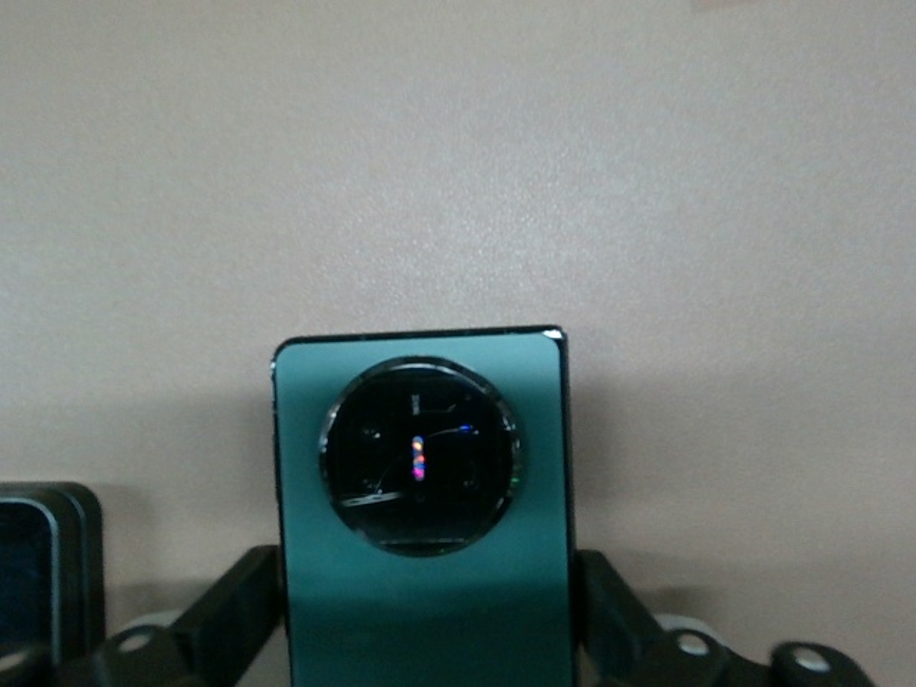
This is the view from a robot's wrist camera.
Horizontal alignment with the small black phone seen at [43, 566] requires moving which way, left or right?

left

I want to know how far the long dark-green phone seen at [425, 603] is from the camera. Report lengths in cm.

12.6

